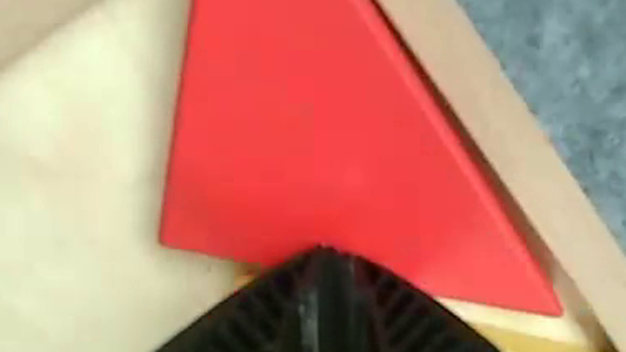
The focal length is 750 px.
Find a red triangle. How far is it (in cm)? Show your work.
Pixel: (313, 138)
Edges: (165, 201), (402, 51)
Size in the image = √((402 − 165)² + (201 − 51)²) = 280 px
Actual size ≈ 4.4 cm
Distance = focal length × actual size / size in the image = 750 × 4.4 / 280 = 11.8 cm
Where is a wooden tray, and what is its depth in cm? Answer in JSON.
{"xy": [7, 279], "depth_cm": 12.3}
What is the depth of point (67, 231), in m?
0.121
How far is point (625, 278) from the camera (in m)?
0.122
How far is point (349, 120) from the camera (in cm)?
11.5
